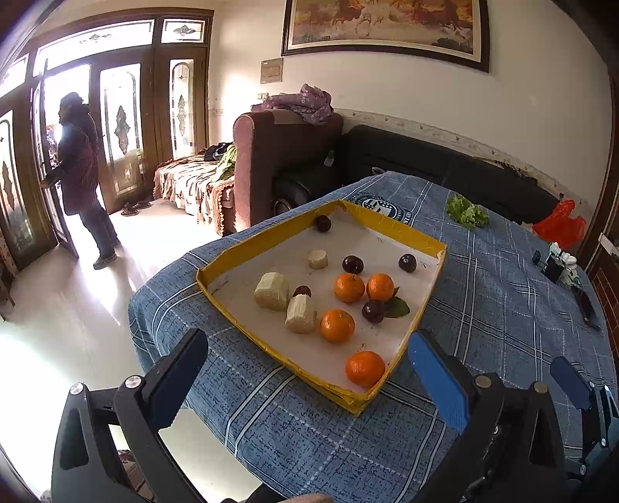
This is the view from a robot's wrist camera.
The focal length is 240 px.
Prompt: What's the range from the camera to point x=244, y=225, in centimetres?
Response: 160.3 cm

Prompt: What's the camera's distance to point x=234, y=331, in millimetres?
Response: 234 mm

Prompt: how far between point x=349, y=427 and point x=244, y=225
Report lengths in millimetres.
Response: 1565 mm

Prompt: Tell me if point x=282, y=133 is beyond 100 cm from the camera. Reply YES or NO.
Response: YES

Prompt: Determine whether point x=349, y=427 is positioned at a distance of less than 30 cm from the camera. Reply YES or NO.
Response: YES

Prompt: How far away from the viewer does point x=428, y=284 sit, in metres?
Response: 0.326 m

